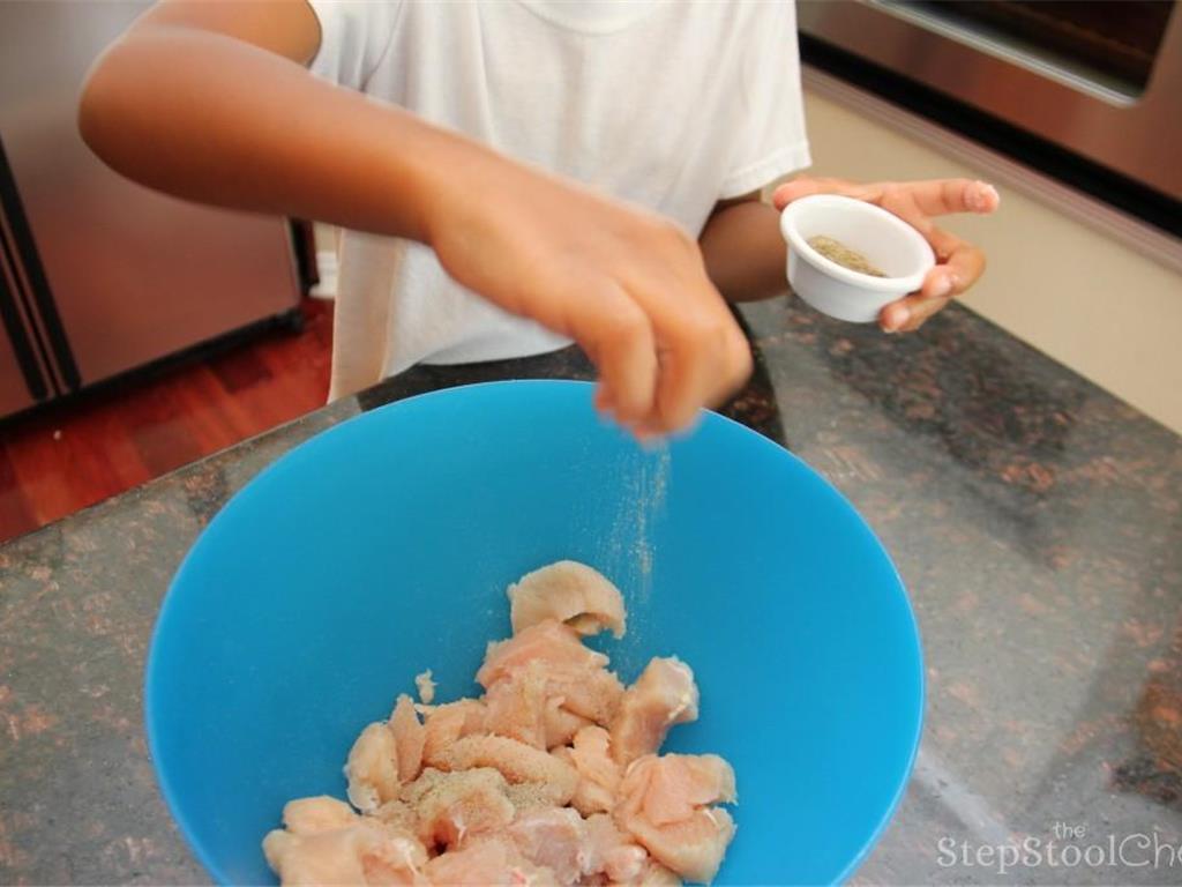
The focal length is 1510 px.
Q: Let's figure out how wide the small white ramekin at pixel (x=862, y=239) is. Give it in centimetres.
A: 6.2 centimetres
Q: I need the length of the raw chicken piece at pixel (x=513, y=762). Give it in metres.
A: 0.047 metres
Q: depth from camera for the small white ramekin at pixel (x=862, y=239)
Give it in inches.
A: 25.3 inches
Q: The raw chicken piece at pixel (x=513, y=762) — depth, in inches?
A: 20.9 inches
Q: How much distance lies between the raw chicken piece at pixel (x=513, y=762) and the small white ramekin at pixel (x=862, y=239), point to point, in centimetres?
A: 27.0 centimetres
